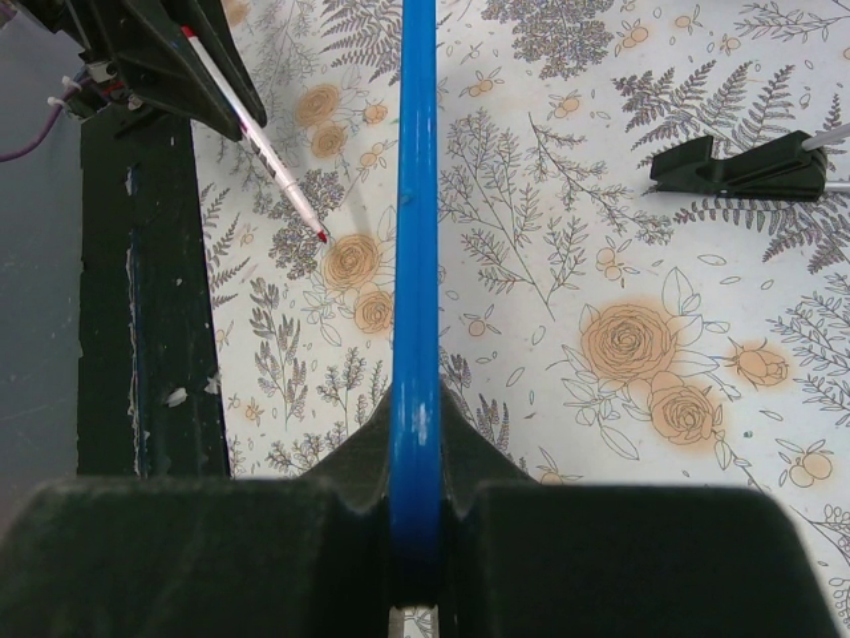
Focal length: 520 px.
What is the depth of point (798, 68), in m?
0.27
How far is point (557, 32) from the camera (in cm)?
33.5
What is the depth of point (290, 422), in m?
0.30
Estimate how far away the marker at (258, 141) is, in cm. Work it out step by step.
Actual span ≈ 13.4 cm
Endpoints: (183, 26), (324, 242)
Apparent span = √((324 − 183)² + (242 − 26)²) = 258 px
Distance from the camera = focal length × actual span ÷ apparent span = 520 × 13.4 ÷ 258 = 27.0 cm
